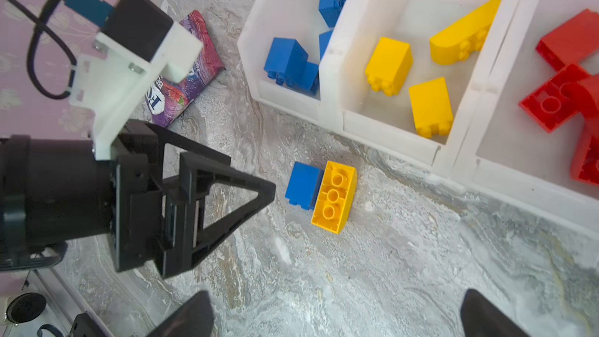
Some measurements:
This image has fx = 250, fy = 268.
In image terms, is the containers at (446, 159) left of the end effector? No
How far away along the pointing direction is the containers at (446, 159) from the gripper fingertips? 12.3cm in the pointing direction.
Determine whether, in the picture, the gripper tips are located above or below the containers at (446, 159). The gripper tips appear below the containers at (446, 159) in the picture.
